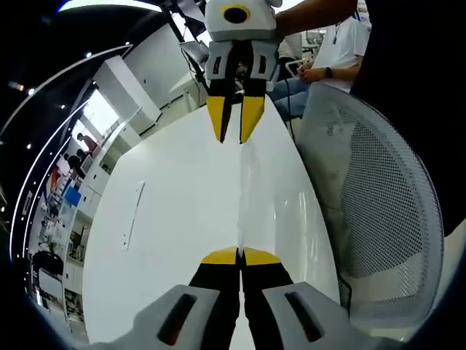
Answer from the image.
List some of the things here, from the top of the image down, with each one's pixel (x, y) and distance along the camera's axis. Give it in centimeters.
- white cabinet: [141, 122]; 363.6 cm
- white cabinet: [128, 134]; 262.8 cm

